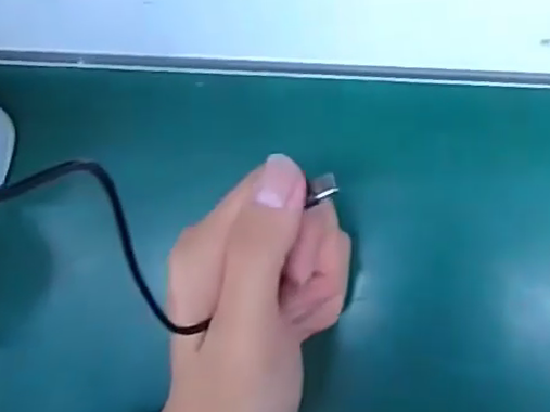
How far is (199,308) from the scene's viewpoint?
24.6 cm

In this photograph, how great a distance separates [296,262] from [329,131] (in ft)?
0.653

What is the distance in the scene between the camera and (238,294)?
0.239m

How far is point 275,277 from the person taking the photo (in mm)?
239

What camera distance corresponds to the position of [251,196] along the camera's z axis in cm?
24.6

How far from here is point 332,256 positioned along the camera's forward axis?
0.268 m

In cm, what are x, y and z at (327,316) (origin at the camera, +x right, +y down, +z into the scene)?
(2.1, 4.2, 27.9)

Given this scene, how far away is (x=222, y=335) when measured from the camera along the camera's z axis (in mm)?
240

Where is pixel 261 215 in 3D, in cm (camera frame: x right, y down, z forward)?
(-0.4, 0.3, 24.1)

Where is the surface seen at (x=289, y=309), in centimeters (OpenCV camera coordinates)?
(0.6, 3.7, 26.4)

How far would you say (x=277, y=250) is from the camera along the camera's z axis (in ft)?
0.786

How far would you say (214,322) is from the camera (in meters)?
0.242

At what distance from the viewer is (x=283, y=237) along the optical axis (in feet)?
0.790
